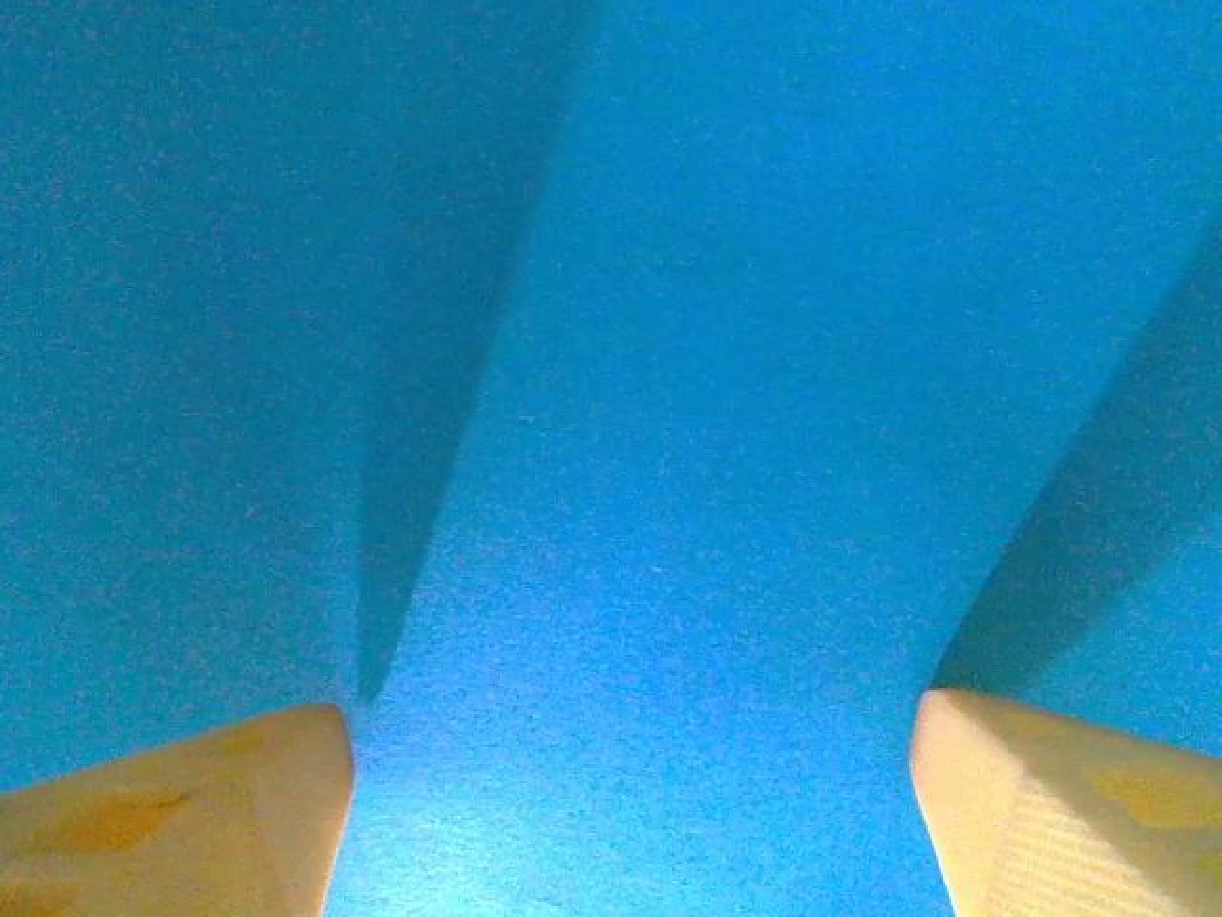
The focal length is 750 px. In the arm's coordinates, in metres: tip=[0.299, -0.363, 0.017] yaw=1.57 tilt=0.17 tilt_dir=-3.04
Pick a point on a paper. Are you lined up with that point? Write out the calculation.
Paper: at (688, 384)
Where the gripper would land: (631, 729)
Gap right in the image ≈ 0.007 m
Gap up in the image ≈ 0.044 m
Image right, in the arm's axes = (cos(yaw), sin(yaw)) = (cos(1.57), sin(1.57)) = (0.001, 1.000)
Image up, in the arm's axes = (-sin(yaw), cos(yaw)) = (-1.000, 0.001)
Move = gap right * image right + gap up * image up = 0.007 * (0.001, 1.000) + 0.044 * (-1.000, 0.001) = (-0.044, 0.007) m
Target = tip + move = (0.299, -0.363) + (-0.044, 0.007) = (0.255, -0.356) m
Distance to move = sqrt((-0.044)^2 + 0.007^2) = 0.045 m
Lined up (within 0.02 m)? 0.045 >= 0.02, so no
